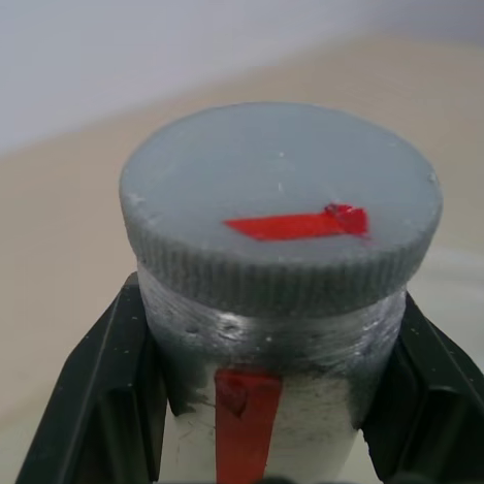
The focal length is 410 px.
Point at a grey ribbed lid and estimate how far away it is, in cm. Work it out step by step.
Position in the image: (248, 160)
Opposite edges: (122, 208), (441, 208)
Span in pixels = 441 - 122 = 319 px
Real span ≈ 4.5 cm
Depth = focal length × real span / span in pixels = 410 × 4.5 / 319 = 5.8 cm
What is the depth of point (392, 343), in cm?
6.5
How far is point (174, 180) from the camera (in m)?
0.059
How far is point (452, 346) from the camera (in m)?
0.068
